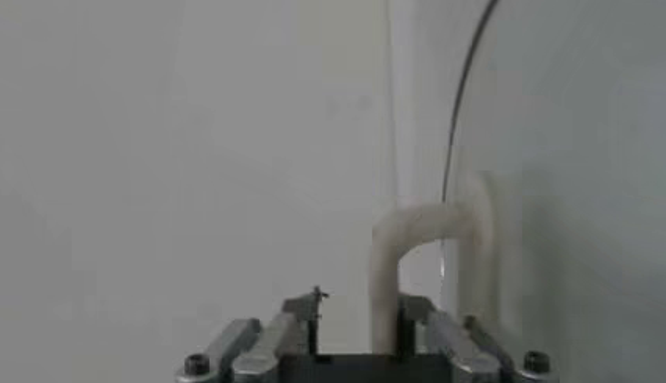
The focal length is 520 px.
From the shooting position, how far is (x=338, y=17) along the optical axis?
0.545 meters

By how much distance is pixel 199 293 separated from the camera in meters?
0.523

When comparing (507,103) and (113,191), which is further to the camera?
(113,191)

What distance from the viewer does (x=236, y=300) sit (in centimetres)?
52.9

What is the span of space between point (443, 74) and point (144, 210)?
32.7 centimetres

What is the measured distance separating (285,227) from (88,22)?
0.286 m

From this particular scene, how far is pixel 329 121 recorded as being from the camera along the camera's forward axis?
0.546 meters

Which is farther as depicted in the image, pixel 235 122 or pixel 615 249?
pixel 235 122

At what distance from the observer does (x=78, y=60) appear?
506mm

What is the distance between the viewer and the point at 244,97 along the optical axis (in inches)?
20.93

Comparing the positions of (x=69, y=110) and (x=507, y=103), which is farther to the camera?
(x=69, y=110)

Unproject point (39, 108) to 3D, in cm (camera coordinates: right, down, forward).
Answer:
(-29.1, -8.2, 50.2)

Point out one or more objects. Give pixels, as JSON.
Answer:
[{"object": "handle", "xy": [413, 230]}, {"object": "glass lid", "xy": [637, 175]}]

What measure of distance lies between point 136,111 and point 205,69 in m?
0.082

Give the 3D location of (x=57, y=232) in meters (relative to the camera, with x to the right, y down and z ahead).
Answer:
(-0.275, 0.040, 0.505)

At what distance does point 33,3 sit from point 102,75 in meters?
0.096

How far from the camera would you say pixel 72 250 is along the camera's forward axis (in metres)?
0.507

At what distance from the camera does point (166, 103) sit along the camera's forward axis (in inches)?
20.45
